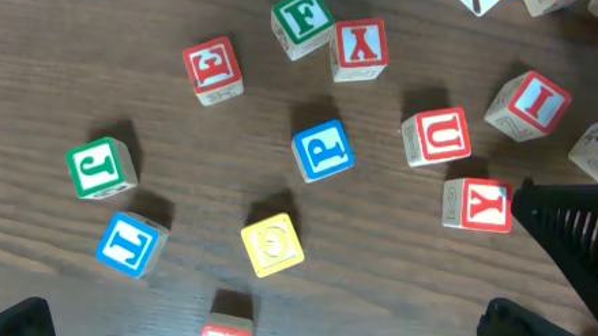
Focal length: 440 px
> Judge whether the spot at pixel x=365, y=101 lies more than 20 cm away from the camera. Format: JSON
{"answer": true}
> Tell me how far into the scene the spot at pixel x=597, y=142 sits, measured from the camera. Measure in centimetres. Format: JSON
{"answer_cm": 29}
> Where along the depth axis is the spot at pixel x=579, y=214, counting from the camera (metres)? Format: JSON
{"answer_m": 0.22}
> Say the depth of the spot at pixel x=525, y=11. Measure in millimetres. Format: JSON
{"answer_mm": 319}
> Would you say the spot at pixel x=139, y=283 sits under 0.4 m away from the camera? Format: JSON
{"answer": true}
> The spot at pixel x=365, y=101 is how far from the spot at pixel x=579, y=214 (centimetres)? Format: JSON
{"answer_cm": 14}
